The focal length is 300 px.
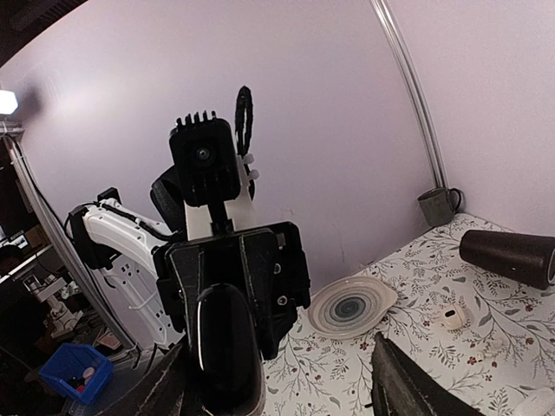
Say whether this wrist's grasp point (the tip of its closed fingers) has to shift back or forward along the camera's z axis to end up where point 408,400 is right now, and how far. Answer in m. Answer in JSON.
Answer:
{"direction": "back", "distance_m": 0.032}

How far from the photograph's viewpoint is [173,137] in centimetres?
15.2

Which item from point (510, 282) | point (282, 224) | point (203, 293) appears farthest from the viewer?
point (510, 282)

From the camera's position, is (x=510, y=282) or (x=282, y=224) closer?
(x=282, y=224)

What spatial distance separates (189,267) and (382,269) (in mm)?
634

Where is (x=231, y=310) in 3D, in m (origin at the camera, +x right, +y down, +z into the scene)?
(-0.016, 0.036, 0.098)

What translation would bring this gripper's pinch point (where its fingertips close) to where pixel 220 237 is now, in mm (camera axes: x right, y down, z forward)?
(-38, -33, 91)

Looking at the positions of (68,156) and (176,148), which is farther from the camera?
(68,156)

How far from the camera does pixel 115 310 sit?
70.7 centimetres

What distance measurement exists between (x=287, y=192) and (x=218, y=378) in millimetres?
648

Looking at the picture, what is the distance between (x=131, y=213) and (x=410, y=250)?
64.8 centimetres

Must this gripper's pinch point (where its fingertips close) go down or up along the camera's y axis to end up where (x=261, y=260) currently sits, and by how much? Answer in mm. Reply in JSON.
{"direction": "up", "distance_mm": 24}

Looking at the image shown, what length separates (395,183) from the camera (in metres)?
0.770

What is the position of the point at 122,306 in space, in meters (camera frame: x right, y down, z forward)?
(-0.430, 0.276, 0.708)

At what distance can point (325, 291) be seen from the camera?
68.2 centimetres

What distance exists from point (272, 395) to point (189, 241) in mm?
434

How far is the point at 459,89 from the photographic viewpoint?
0.559 m

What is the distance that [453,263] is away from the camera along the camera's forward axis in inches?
22.98

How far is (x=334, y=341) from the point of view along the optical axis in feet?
1.799

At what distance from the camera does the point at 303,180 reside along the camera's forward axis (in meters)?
0.723

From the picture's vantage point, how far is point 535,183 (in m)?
0.448

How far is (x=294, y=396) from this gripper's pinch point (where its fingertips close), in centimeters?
46.5

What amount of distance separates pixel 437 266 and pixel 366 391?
13.38 inches

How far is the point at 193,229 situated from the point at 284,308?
0.263ft

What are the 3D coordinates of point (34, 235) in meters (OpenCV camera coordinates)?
(-0.739, 0.088, 0.681)

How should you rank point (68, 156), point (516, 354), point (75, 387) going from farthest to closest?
point (75, 387)
point (68, 156)
point (516, 354)

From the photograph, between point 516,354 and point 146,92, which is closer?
point 516,354
